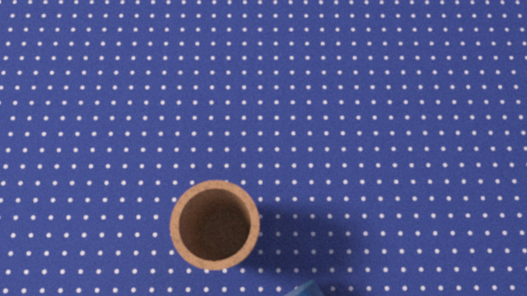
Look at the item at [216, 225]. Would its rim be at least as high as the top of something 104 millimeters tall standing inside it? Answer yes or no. no
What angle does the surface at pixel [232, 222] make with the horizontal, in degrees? 0
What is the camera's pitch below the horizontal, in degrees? 75
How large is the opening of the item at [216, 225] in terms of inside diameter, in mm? 39
